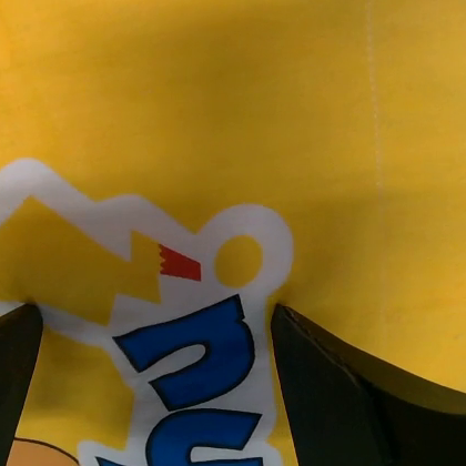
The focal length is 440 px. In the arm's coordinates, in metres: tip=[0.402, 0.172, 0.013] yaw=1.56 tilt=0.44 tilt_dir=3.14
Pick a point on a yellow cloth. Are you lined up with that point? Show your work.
Yellow cloth: at (365, 118)
Going straight down, the gripper lands at: (156, 316)
Gap right in the picture ≈ 0.057 m
Gap up in the picture ≈ 0.066 m
Picture right, in the arm's axes = (cos(yaw), sin(yaw)) = (cos(1.56), sin(1.56)) = (0.011, 1.000)
Picture up, in the arm's axes = (-sin(yaw), cos(yaw)) = (-1.000, 0.011)
Move = gap right * picture right + gap up * picture up = 0.057 * (0.011, 1.000) + 0.066 * (-1.000, 0.011) = (-0.065, 0.058) m
Target = tip + move = (0.402, 0.172) + (-0.065, 0.058) = (0.337, 0.230) m
Length of the move = sqrt((-0.065)^2 + 0.058^2) = 0.087 m
Lined up (within 0.02 m)? 0.087 >= 0.02, so no
